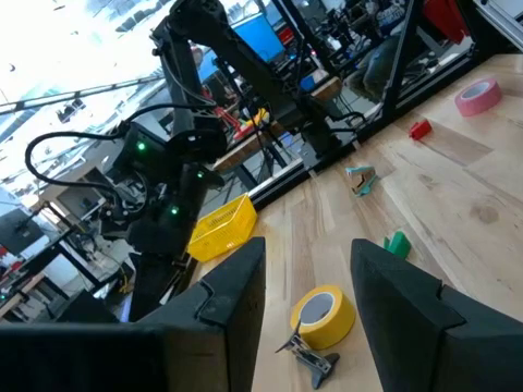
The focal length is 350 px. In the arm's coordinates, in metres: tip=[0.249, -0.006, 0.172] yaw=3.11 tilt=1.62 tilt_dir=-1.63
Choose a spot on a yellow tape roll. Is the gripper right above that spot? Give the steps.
Yellow tape roll: pixel (323, 315)
Going straight down, the gripper lands: below the picture
Error right in the picture ≈ -0.067 m
Error up in the picture ≈ 0.197 m
Picture right, in the arm's axes = (cos(yaw), sin(yaw)) = (cos(3.11), sin(3.11)) = (-1.000, 0.032)
Picture up, in the arm's axes = (-sin(yaw), cos(yaw)) = (-0.032, -1.000)
Move = error right × picture right + error up × picture up = -0.067 × (-1.000, 0.032) + 0.197 × (-0.032, -1.000) = (0.061, -0.199) m
New position = tip + move = (0.249, -0.006) + (0.061, -0.199) = (0.310, -0.205) m
Distance to move = √(0.061² + (-0.199)²) = 0.208 m
Lined up (within 0.02 m)? 0.208 ≥ 0.02, so no
